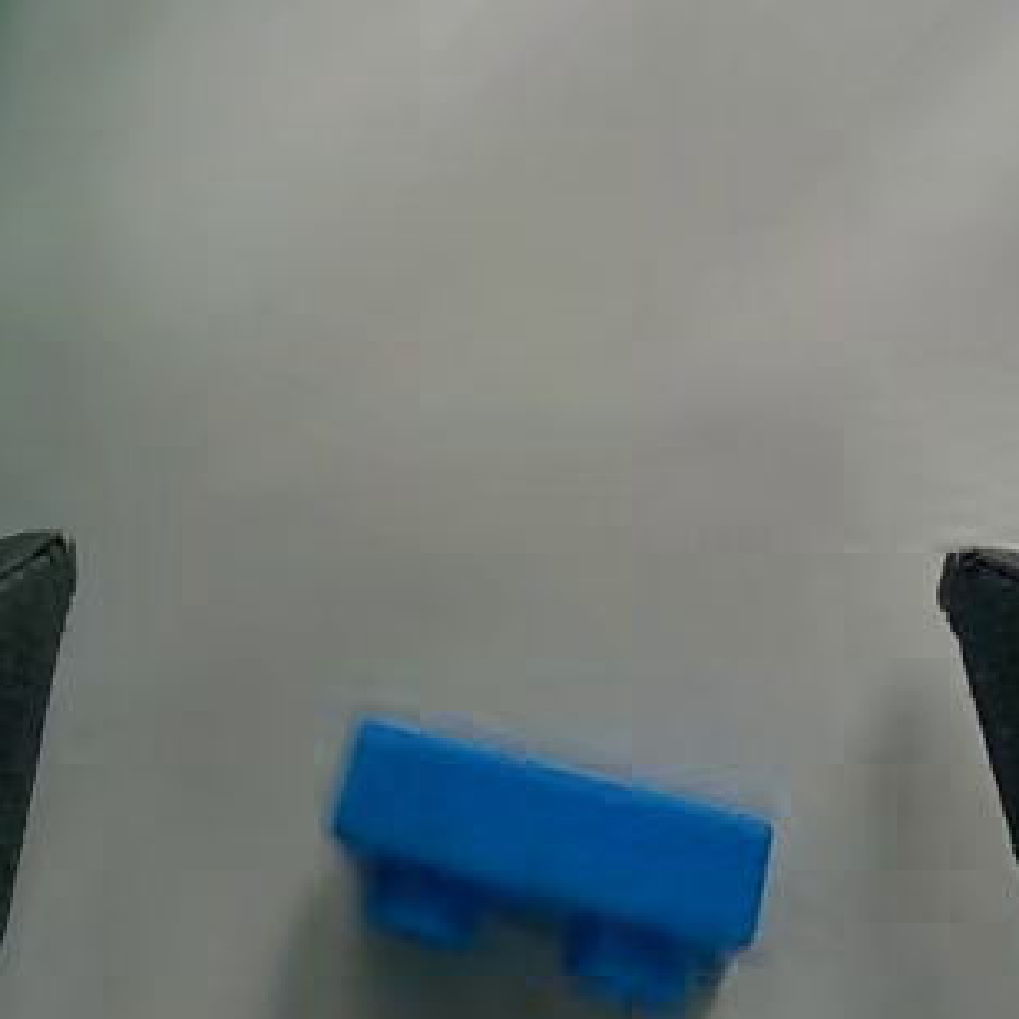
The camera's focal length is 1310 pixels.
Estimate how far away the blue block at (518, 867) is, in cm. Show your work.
Real span ≈ 3.2 cm
Opposite edges: (332, 819), (755, 929)
Span in pixels = √((755 - 332)² + (929 - 819)²) = 437 px
Distance from the camera = focal length · real span / span in pixels = 1310 · 3.2 / 437 = 9.6 cm
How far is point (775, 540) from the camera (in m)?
0.115
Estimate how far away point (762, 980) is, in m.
0.101
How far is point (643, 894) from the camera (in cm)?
9.4
